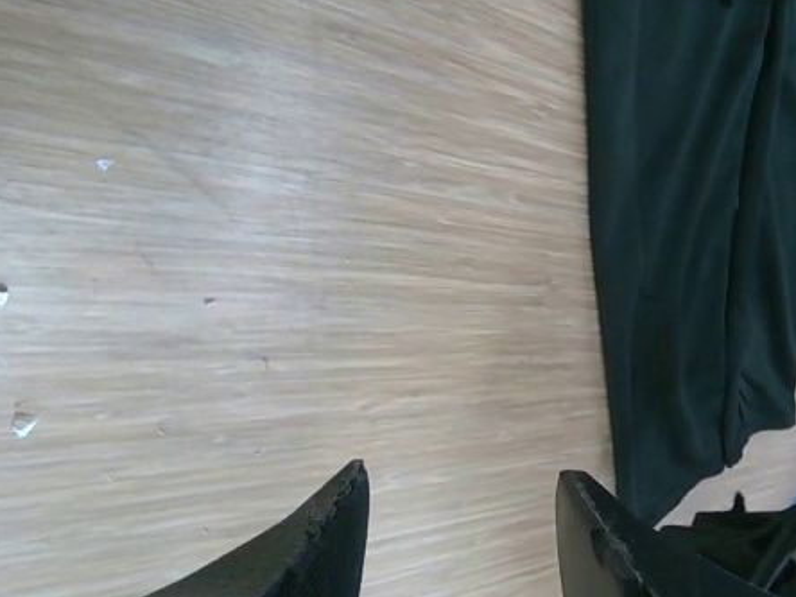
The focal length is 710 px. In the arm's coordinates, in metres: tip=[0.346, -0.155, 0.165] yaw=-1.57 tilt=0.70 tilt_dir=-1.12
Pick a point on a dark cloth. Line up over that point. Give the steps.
Dark cloth: pixel (721, 54)
Where the gripper would land: (210, 244)
Offset right in the image ≈ 0.262 m
Offset up in the image ≈ 0.042 m
Image right, in the arm's axes = (cos(yaw), sin(yaw)) = (cos(-1.57), sin(-1.57)) = (0.001, -1.000)
Image up, in the arm's axes = (-sin(yaw), cos(yaw)) = (1.000, 0.001)
Move = offset right × image right + offset up × image up = 0.262 × (0.001, -1.000) + 0.042 × (1.000, 0.001) = (0.042, -0.262) m
Goal = tip + move = (0.346, -0.155) + (0.042, -0.262) = (0.388, -0.417) m
Distance to move = √(0.042² + (-0.262)²) = 0.265 m
Lined up before the move (within 0.02 m)? 0.265 ≥ 0.02, so no
